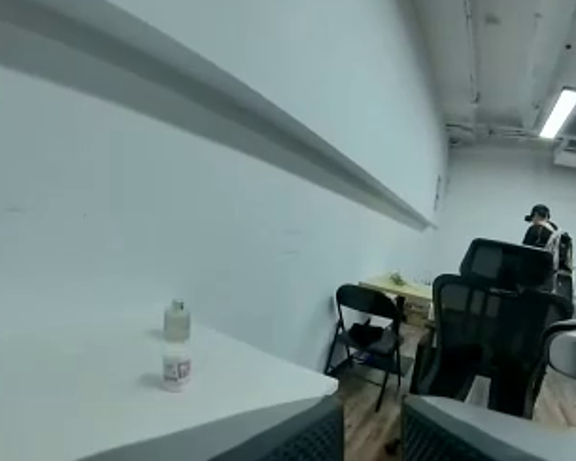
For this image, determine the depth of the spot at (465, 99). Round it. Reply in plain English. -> It's 3.1 m away.
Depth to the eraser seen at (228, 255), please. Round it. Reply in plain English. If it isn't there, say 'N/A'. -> N/A
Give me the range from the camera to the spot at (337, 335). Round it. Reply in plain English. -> 2.0 m or so.
